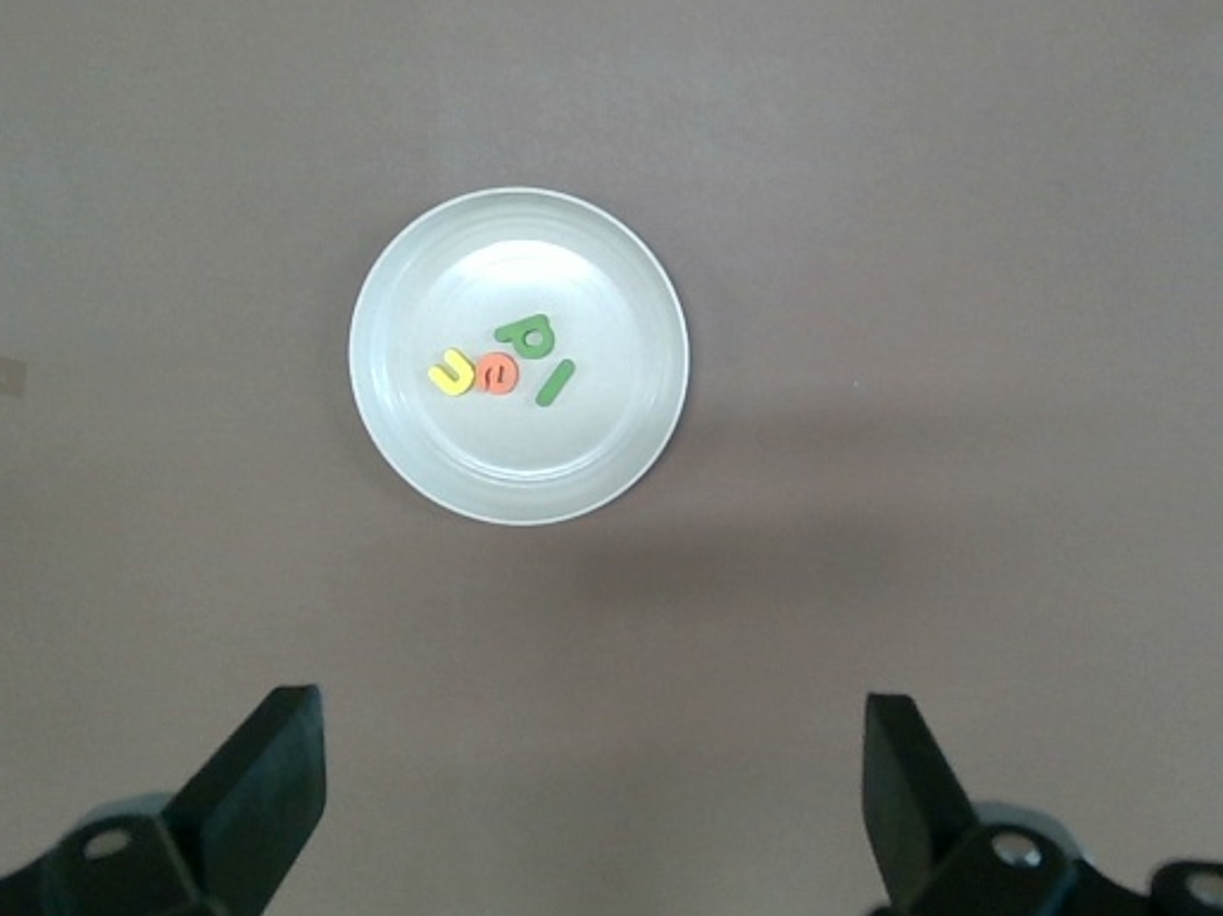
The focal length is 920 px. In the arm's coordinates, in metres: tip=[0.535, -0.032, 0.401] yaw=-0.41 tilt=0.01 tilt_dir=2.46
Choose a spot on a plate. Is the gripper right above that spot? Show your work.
Plate: pixel (517, 327)
Going straight down, the gripper lands at: (646, 403)
Error right in the image ≈ -0.077 m
Error up in the image ≈ 0.047 m
Image right, in the arm's axes = (cos(yaw), sin(yaw)) = (cos(-0.41), sin(-0.41)) = (0.917, -0.399)
Image up, in the arm's axes = (-sin(yaw), cos(yaw)) = (0.399, 0.917)
Move = error right × image right + error up × image up = -0.077 × (0.917, -0.399) + 0.047 × (0.399, 0.917) = (-0.052, 0.074) m
Target = tip + move = (0.535, -0.032) + (-0.052, 0.074) = (0.483, 0.042) m
Distance to move = √((-0.052)² + 0.074²) = 0.090 m
Lined up (within 0.02 m)? 0.090 ≥ 0.02, so no
